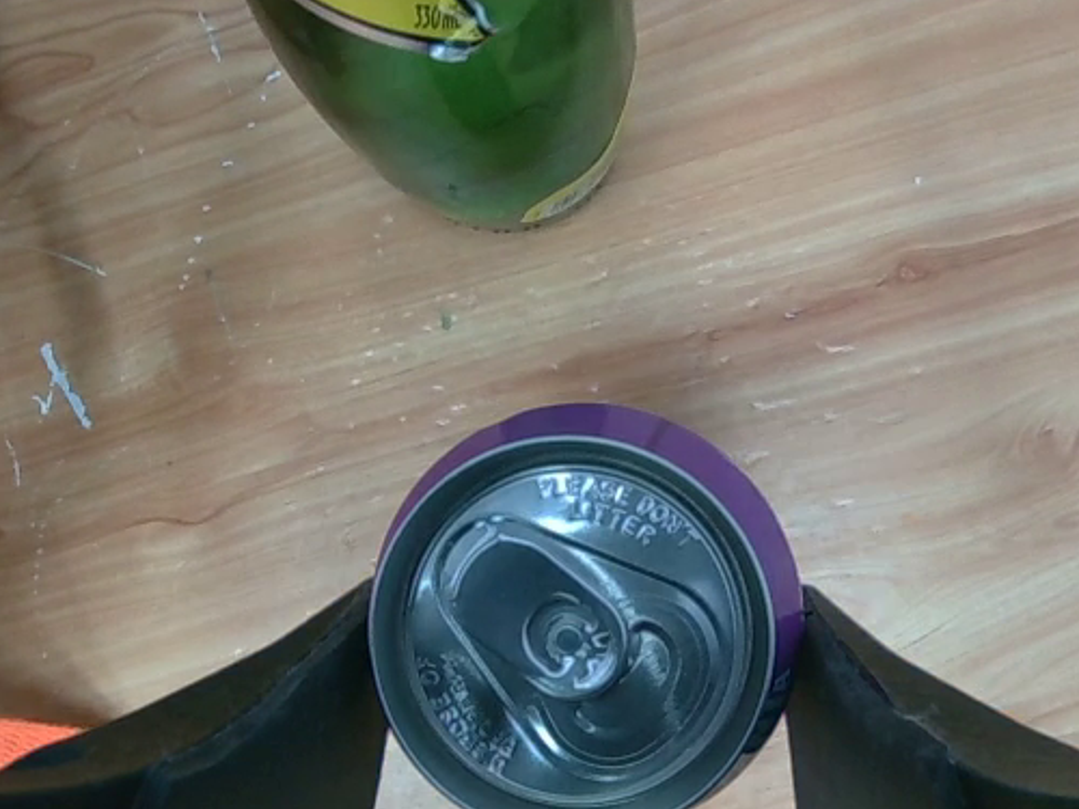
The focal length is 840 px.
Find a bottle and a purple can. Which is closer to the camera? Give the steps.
Bottle: at (484, 93), depth: about 13.7 cm
Purple can: at (588, 598), depth: about 11.0 cm
Compare the depths: 11.0 < 13.7
Answer: purple can
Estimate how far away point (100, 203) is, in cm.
22.7
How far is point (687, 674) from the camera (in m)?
0.11
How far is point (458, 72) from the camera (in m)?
0.13
